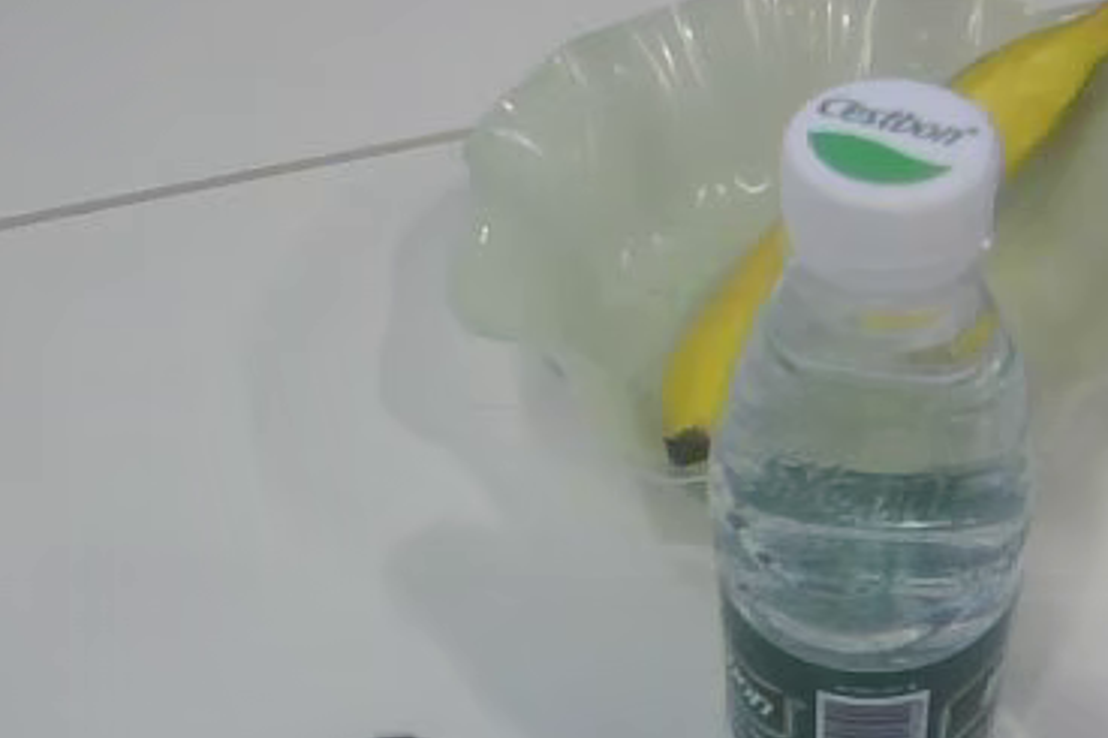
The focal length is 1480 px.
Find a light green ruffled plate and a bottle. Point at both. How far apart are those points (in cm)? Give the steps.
Light green ruffled plate: at (627, 167), depth ≈ 45.5 cm
Bottle: at (868, 450), depth ≈ 24.0 cm
Difference across the image ≈ 10.5 cm
Depth difference = 45.5 − 24.0 = 21.5 cm
Distance = √(difference across the image² + depth difference²) = √(10.5² + 21.5²) = 23.9 cm
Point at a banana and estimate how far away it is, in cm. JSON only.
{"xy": [1037, 73], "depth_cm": 43.0}
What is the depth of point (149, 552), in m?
0.39
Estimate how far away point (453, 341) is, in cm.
44.5
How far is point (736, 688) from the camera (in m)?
0.30
